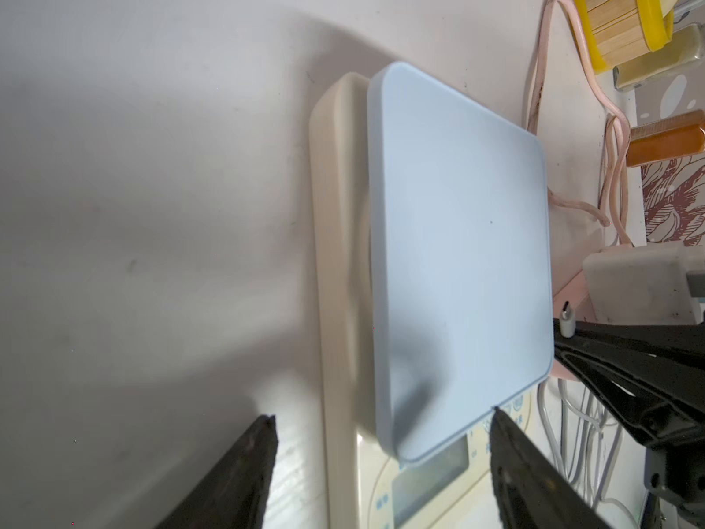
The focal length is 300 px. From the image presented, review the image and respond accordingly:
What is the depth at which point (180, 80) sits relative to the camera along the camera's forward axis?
8.6cm

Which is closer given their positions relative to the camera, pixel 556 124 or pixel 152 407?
pixel 152 407

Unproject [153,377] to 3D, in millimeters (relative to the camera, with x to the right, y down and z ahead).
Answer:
(-52, 28, 83)

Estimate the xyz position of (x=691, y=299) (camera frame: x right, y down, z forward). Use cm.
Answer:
(22.6, 2.2, 17.9)

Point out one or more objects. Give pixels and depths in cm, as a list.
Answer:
- white charger block [633, 284]: 20.0 cm

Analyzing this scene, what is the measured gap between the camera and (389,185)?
92 millimetres

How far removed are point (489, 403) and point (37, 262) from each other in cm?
14.9

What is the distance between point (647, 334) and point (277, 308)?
0.196 m

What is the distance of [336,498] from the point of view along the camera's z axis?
0.357 ft

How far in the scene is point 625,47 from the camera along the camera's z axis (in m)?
0.283

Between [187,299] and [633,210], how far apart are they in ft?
2.044

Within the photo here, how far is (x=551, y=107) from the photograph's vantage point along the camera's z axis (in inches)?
9.82

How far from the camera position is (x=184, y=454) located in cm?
8.7

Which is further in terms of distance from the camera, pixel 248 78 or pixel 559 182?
pixel 559 182

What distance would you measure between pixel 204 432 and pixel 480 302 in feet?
0.345

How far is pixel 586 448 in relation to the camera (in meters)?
0.281

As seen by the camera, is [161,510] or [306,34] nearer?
[161,510]

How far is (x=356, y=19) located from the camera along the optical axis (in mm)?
119
